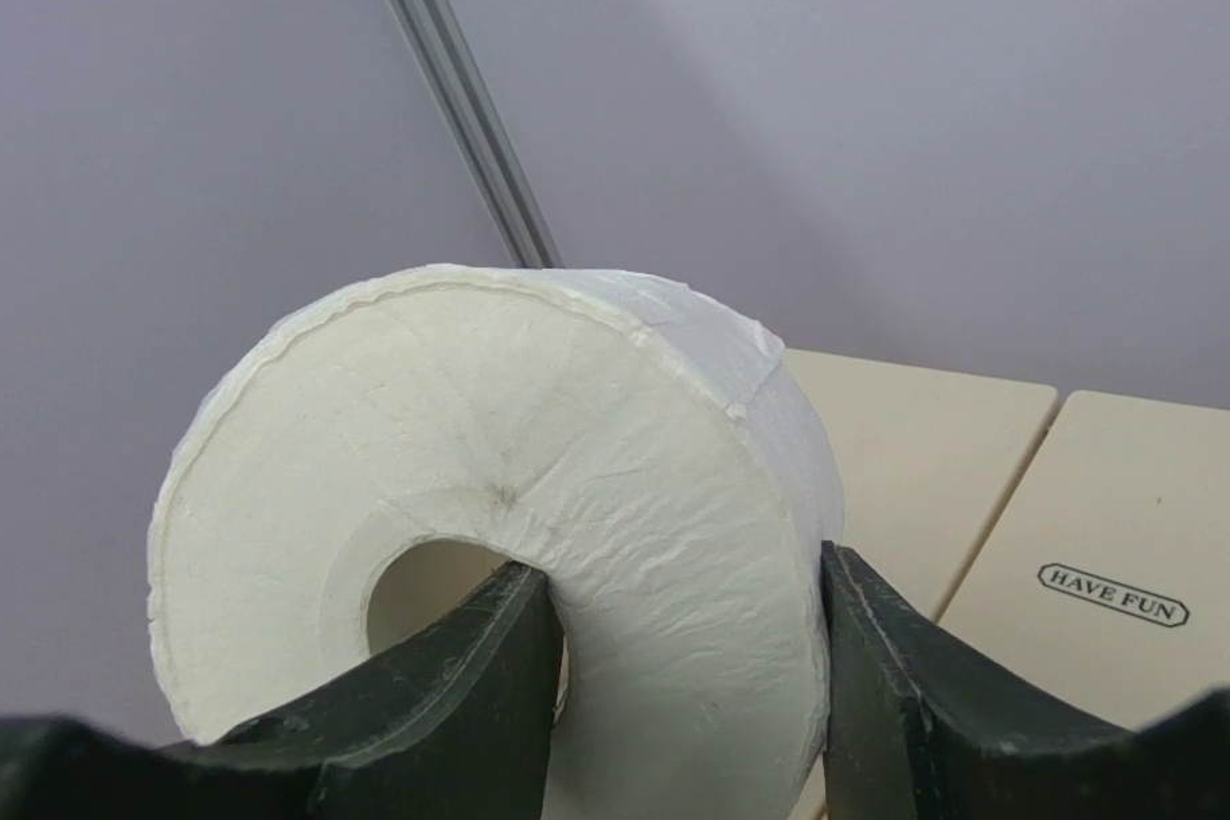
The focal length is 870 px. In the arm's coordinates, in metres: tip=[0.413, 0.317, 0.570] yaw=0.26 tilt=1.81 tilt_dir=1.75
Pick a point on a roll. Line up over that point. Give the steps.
Roll: at (551, 416)
Spot straight below the gripper: (677, 561)
Gap right in the image ≈ -0.005 m
Gap up in the image ≈ -0.011 m, ignoring height (the point only appears above the landing spot because of the viewpoint)
Image right, in the arm's axes = (cos(yaw), sin(yaw)) = (cos(0.26), sin(0.26)) = (0.966, 0.257)
Image up, in the arm's axes = (-sin(yaw), cos(yaw)) = (-0.257, 0.966)
Move = gap right × image right + gap up × image up = -0.005 × (0.966, 0.257) + (-0.011) × (-0.257, 0.966) = (-0.002, -0.012) m
Target = tip + move = (0.413, 0.317) + (-0.002, -0.012) = (0.411, 0.305) m
Length of the move = √((-0.002)² + (-0.012)²) = 0.012 m
Lined up before the move (within 0.02 m)? 0.012 < 0.02, so yes
